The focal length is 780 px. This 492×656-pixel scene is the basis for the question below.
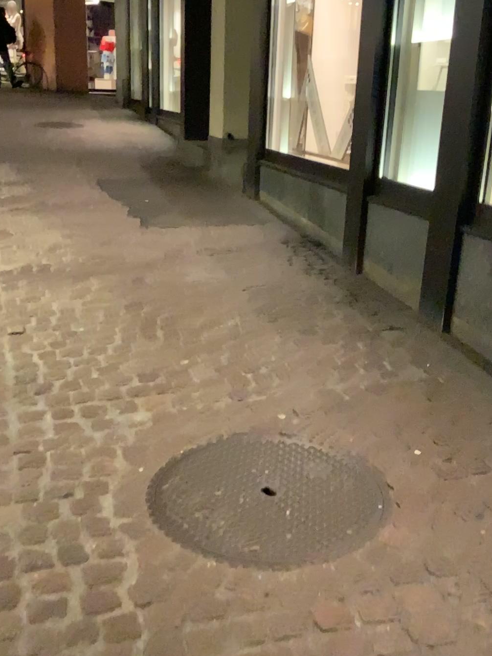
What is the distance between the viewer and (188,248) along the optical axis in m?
4.93

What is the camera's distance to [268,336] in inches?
140

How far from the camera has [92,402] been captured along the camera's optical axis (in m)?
2.85

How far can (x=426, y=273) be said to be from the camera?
149 inches

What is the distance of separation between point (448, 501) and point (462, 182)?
5.62 ft

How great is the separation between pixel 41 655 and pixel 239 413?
1280 millimetres

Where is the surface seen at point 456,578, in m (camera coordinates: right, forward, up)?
(0.53, 1.96, -0.64)

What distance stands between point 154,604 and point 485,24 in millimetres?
2659

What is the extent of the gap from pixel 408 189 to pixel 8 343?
2.17 m

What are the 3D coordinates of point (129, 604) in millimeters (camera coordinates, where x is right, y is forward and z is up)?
(-281, 1846, -664)

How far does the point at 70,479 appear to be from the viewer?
2.37 m

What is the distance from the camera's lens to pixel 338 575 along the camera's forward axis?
1.97 metres

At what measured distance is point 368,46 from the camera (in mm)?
4312

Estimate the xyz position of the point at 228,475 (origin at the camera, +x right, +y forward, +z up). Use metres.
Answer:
(-0.06, 2.43, -0.46)

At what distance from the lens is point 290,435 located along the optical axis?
8.75 ft

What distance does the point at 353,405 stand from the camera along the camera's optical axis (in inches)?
113
